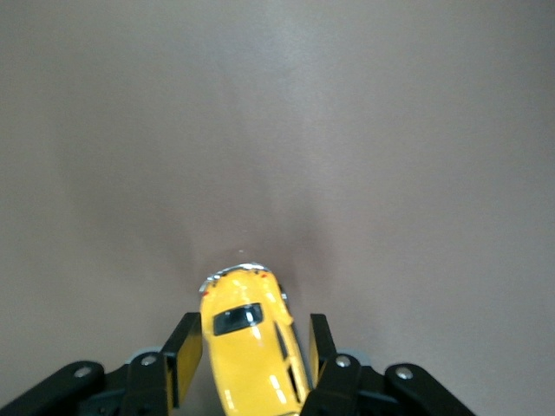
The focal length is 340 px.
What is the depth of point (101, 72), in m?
0.20
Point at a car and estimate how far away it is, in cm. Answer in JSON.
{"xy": [257, 363], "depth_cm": 15.1}
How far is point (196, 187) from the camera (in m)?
0.20
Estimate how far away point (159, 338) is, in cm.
19.2
